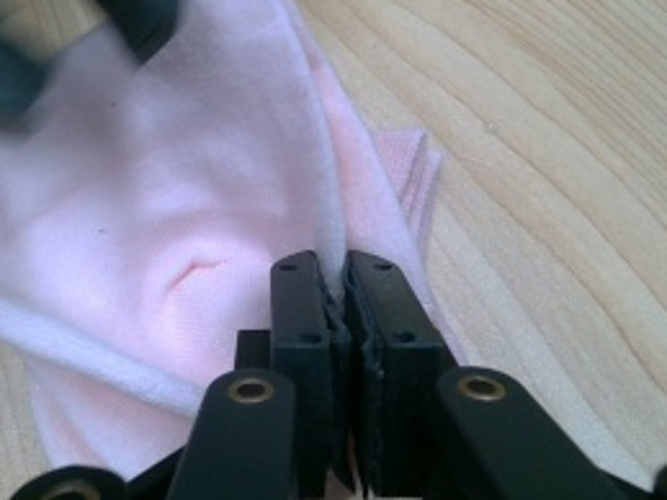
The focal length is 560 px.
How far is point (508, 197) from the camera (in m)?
0.137
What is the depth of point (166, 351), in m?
0.100
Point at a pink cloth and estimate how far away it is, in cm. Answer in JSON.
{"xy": [99, 228], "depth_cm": 10.7}
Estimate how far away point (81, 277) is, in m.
0.104
